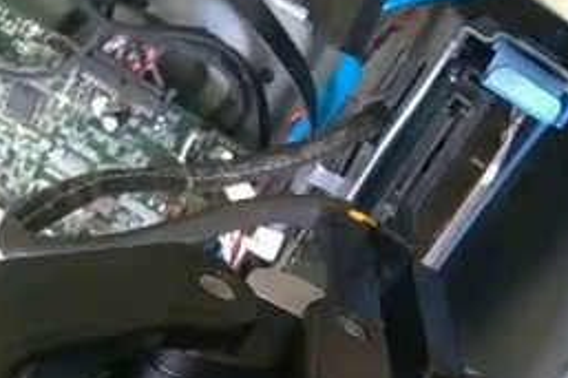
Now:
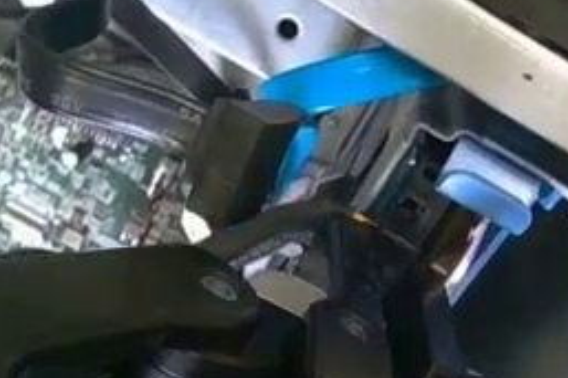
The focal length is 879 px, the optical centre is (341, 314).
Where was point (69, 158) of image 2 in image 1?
[109, 122]
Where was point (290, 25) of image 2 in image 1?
out of view
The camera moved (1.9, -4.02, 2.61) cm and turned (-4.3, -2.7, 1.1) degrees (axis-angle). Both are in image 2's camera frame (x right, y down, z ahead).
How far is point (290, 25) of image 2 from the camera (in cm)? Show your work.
Same point in image 1: out of view, so can't triangulate
Estimated depth ≈ 19.7 cm
